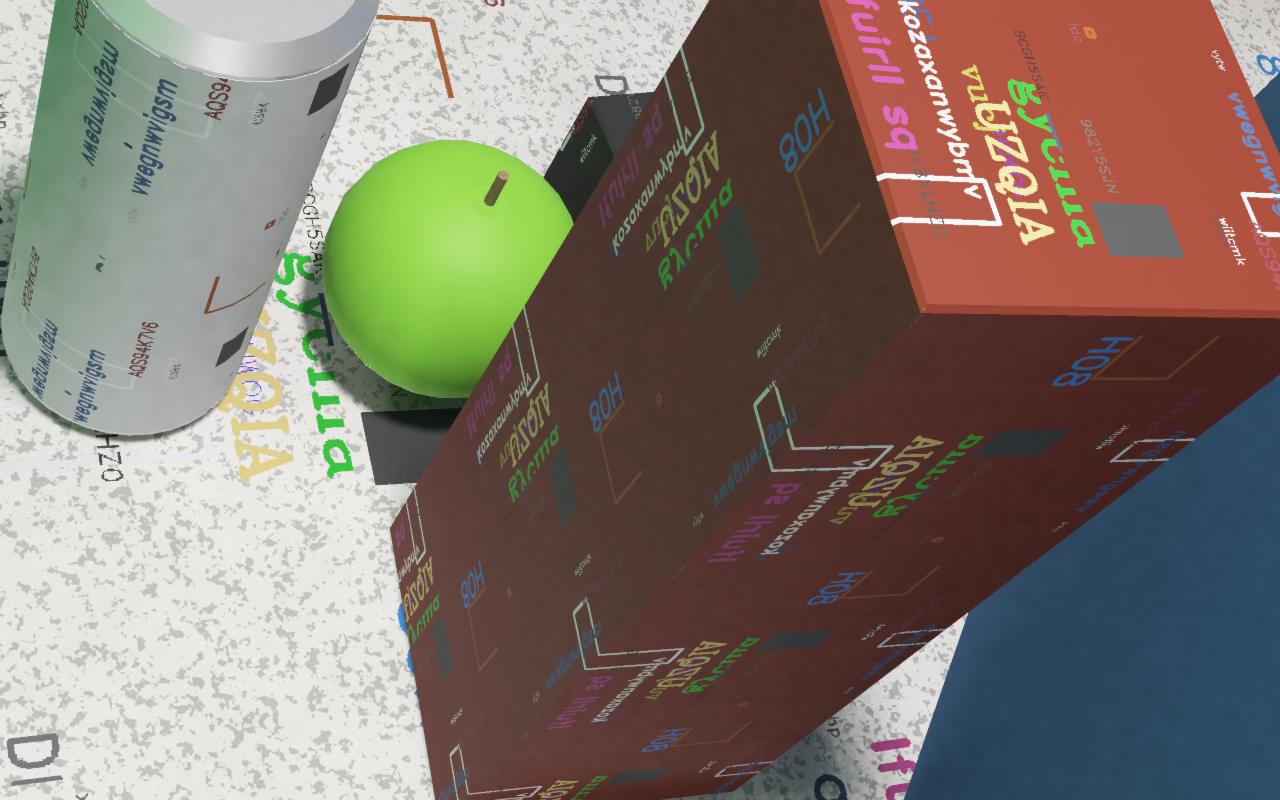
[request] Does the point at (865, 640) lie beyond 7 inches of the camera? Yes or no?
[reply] yes
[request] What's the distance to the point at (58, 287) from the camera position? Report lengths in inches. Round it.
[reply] 14 inches
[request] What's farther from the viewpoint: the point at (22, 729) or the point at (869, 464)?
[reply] the point at (22, 729)
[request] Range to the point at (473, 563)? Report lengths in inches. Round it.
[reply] 14 inches
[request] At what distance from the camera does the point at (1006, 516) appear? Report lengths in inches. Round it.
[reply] 11 inches
